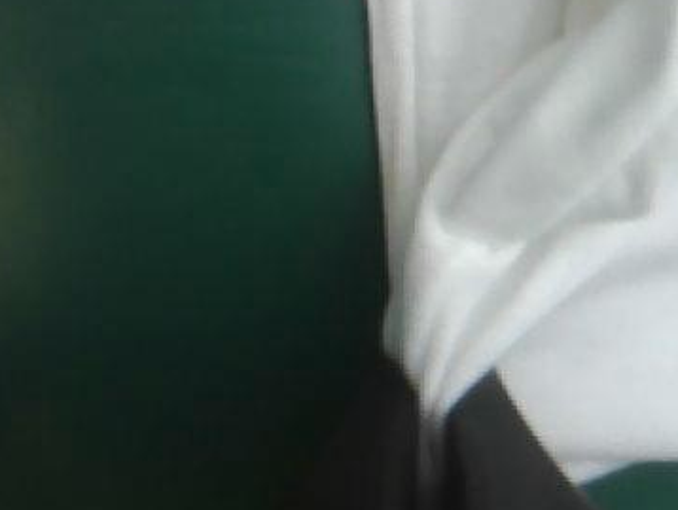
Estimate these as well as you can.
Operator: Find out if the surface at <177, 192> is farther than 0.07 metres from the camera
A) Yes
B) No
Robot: A
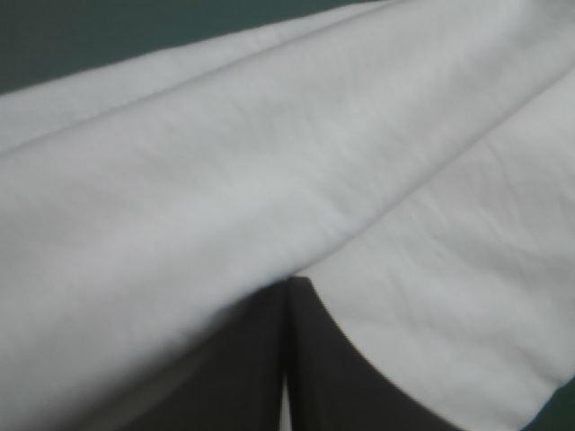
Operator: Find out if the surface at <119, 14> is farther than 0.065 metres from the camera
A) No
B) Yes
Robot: B
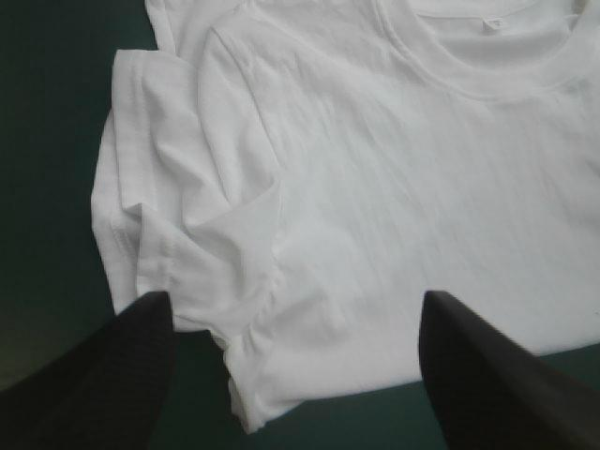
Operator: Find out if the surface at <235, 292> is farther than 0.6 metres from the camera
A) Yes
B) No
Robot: B
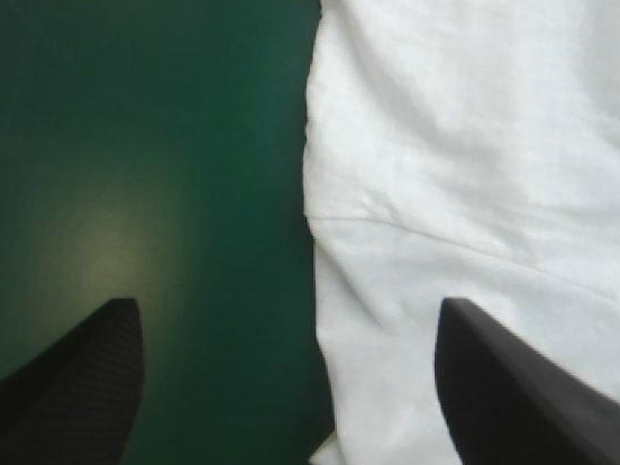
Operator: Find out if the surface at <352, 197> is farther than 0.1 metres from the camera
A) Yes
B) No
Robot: A
